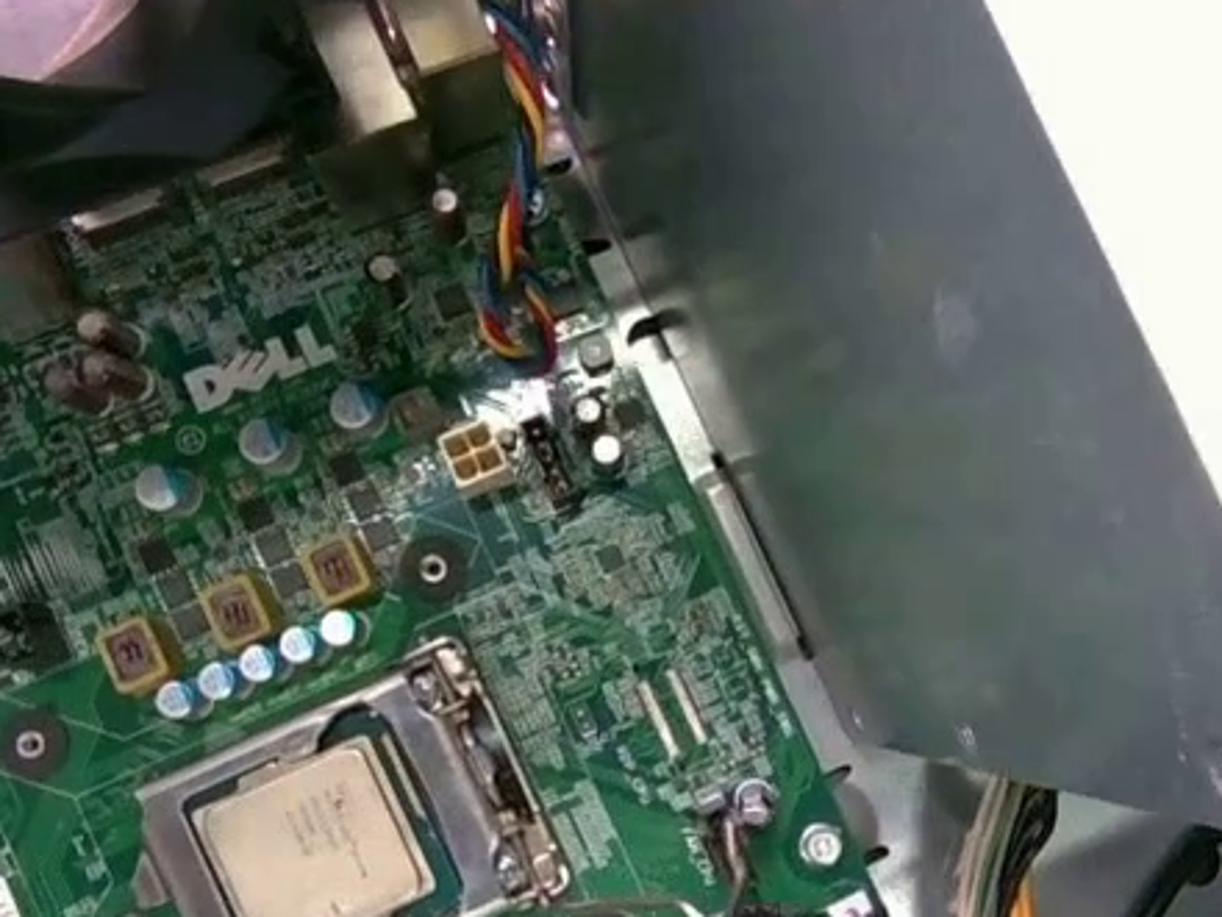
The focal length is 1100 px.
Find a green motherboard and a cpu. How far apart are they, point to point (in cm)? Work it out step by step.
Green motherboard: at (106, 532), depth ≈ 19.5 cm
Cpu: at (317, 854), depth ≈ 19.0 cm
Offset in the image plane ≈ 6.9 cm
Depth offset = 19.5 − 19.0 = 0.5 cm
Distance = √(offset in the image plane² + depth offset²) = √(6.9² + 0.5²) = 6.9 cm
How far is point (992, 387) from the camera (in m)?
0.09
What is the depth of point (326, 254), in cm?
20.3
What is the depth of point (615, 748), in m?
0.20
